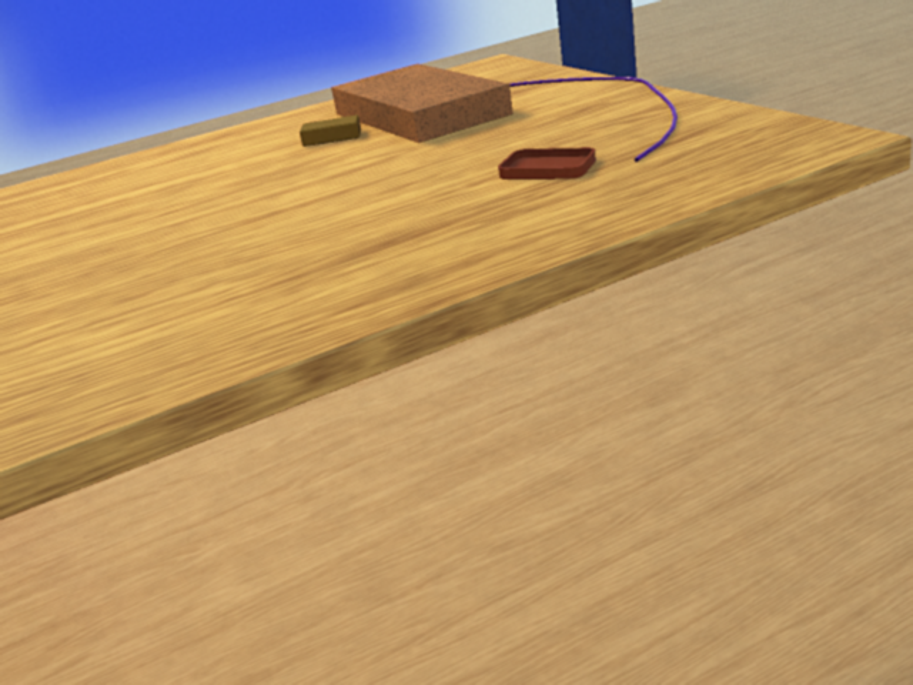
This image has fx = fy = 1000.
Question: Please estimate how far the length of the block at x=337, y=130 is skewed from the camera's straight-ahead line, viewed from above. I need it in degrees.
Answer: 87

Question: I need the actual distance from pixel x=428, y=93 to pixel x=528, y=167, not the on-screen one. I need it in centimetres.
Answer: 25

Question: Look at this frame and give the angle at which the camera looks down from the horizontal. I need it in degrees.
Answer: 27

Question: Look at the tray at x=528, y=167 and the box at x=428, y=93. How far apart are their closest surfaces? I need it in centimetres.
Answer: 14

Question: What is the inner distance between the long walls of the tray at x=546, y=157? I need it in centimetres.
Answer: 5

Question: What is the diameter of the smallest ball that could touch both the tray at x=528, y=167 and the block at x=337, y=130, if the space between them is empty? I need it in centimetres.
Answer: 23

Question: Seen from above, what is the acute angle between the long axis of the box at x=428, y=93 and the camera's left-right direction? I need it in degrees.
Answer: 59

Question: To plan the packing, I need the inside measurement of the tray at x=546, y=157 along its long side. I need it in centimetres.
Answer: 8

